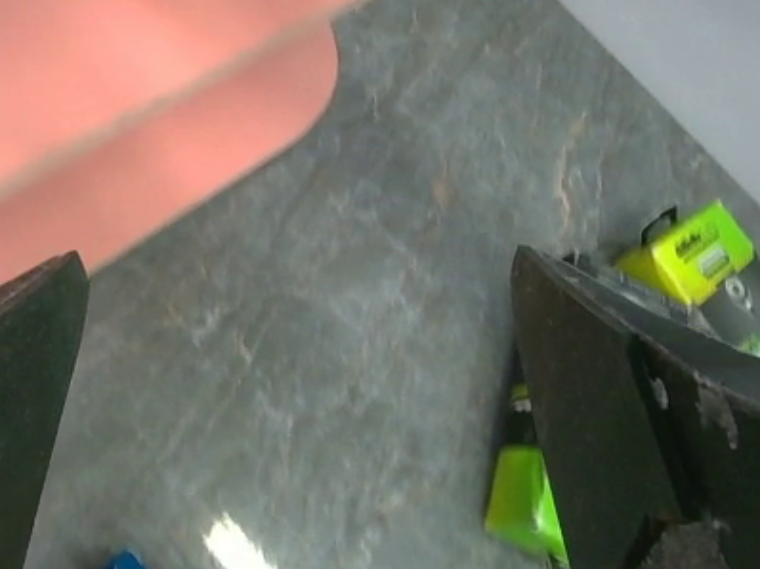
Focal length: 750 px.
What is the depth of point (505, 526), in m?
0.43
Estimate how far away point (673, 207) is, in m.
0.58
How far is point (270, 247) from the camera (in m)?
0.48
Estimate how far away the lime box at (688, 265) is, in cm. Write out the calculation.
Physical size ≈ 5.6 cm
Edge pixels: (666, 227), (708, 298)
Size in pixels = √((708 - 666)² + (298 - 227)²) = 82 px
Depth = focal length × physical size / size in pixels = 750 × 5.6 / 82 = 51.2 cm
